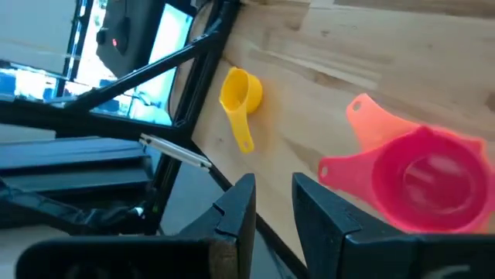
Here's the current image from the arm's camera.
> In a left-right mirrored copy of the photo, which side of the yellow cup seen at (241, 98) is the red cup seen at (429, 182) on, left or right?
left
> If you cropped rows off the bottom of the photo one at a time, which of the red cup seen at (429, 182) or the yellow cup seen at (241, 98) would disappear first?
the red cup
> In the camera view, does sliding the red cup seen at (429, 182) toward the yellow cup seen at (241, 98) mean moving it right or left?
left
